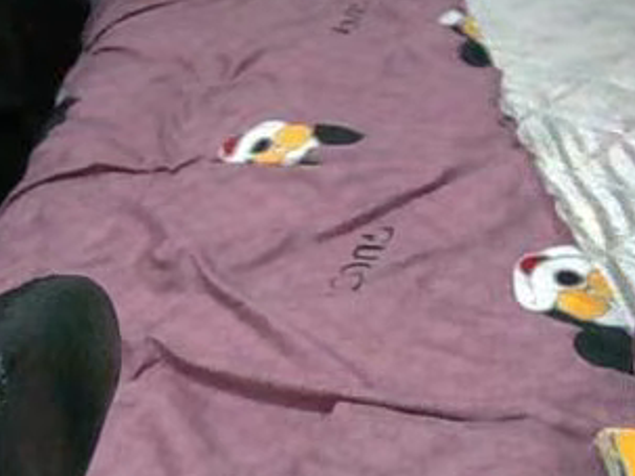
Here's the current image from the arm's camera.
- depth at the spot at (233, 326): 59.0 centimetres
- the spot at (250, 430) depth (from camera): 51.2 centimetres
- depth of the spot at (610, 437): 47.2 centimetres
